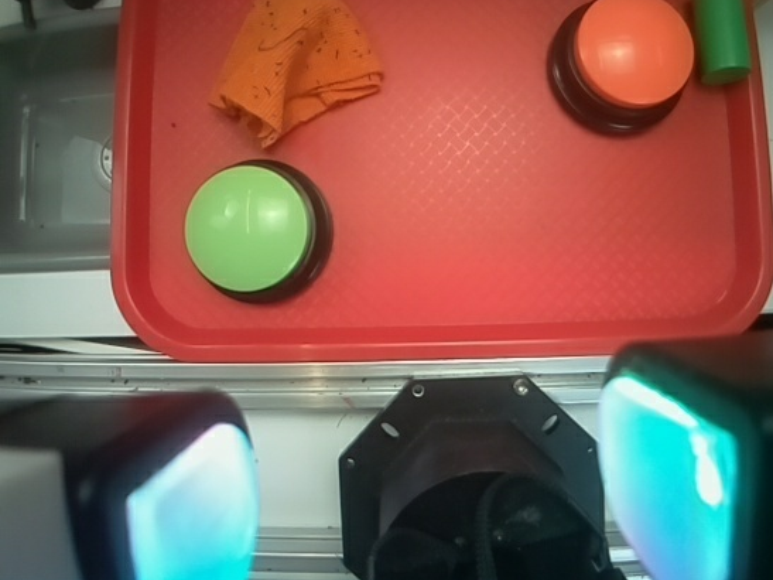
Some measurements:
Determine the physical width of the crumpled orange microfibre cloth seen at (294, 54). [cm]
~9.9 cm
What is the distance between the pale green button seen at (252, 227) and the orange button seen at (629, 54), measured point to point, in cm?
~24.0 cm
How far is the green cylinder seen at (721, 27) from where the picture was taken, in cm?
~28.1 cm
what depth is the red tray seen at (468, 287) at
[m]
~0.297 m
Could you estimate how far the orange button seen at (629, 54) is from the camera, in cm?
~26.8 cm
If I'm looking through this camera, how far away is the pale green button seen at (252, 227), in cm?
~26.1 cm
